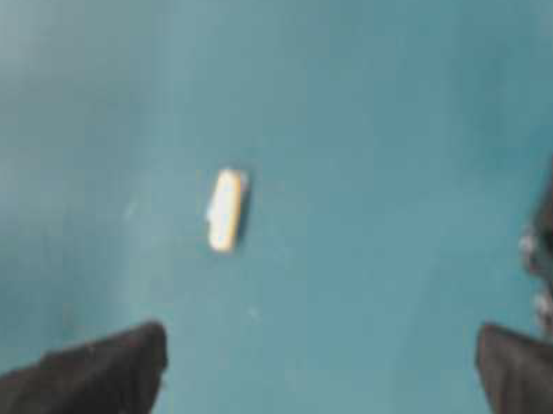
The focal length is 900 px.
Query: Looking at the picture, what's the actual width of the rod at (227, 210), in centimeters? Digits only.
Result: 1.5
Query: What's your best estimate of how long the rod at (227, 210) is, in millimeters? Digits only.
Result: 30
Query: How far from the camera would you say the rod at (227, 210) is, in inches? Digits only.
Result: 12.2
